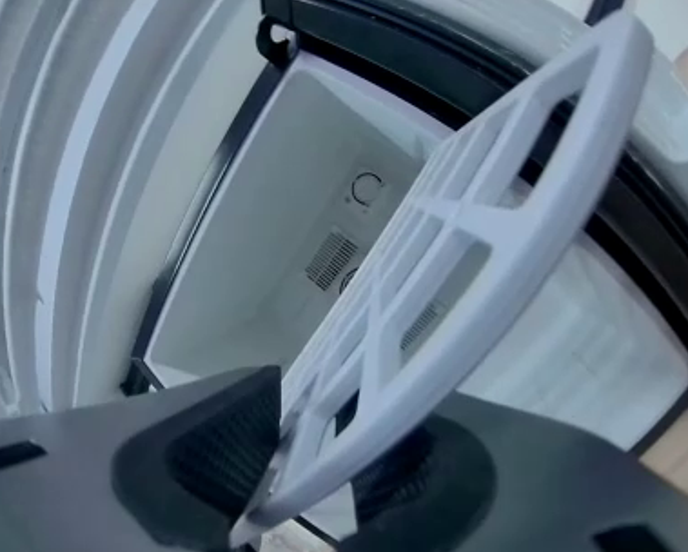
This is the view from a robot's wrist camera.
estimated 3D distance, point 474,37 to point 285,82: 13.5 cm
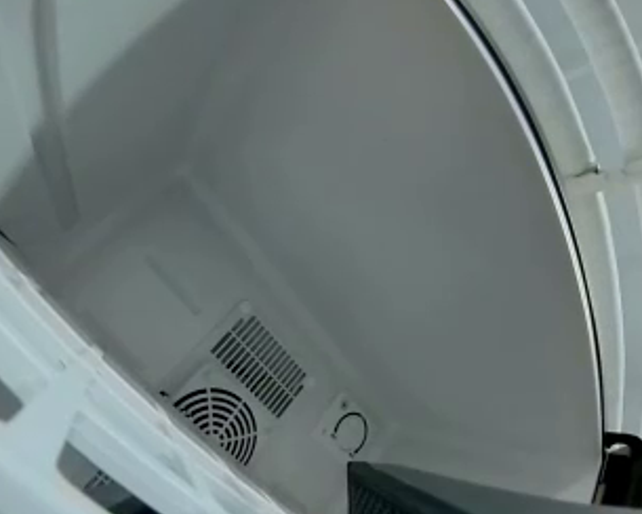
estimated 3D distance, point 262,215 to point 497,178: 15.0 cm
